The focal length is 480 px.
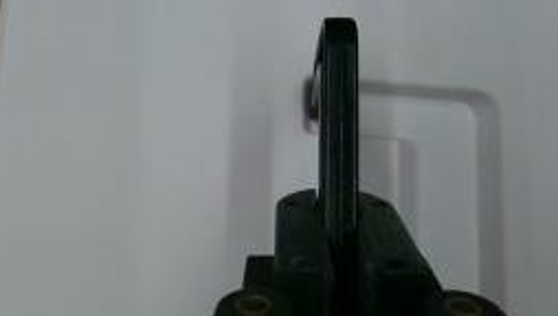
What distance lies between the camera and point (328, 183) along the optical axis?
0.093 meters

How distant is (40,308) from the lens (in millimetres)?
134

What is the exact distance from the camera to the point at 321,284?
76mm

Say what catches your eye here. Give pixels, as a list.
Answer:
- lid (137, 150)

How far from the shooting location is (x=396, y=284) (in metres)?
0.075

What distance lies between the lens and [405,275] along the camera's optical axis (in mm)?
75

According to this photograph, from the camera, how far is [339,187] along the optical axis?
9.2 centimetres

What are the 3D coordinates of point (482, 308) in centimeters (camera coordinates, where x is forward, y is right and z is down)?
(7.1, 3.1, 2.3)

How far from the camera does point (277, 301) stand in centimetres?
7.2

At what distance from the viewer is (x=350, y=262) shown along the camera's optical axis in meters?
0.089

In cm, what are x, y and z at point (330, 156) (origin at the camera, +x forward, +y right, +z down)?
(9.3, 1.0, 0.0)
